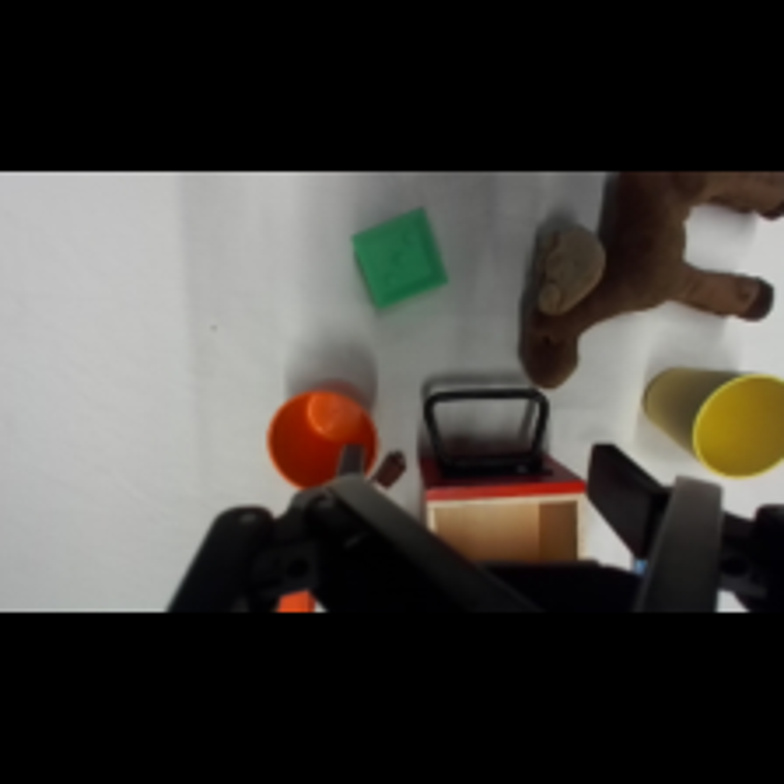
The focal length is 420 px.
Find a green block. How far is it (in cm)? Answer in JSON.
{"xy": [397, 260], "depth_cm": 31.0}
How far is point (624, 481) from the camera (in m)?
0.127
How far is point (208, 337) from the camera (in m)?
0.372
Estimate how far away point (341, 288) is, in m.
0.362
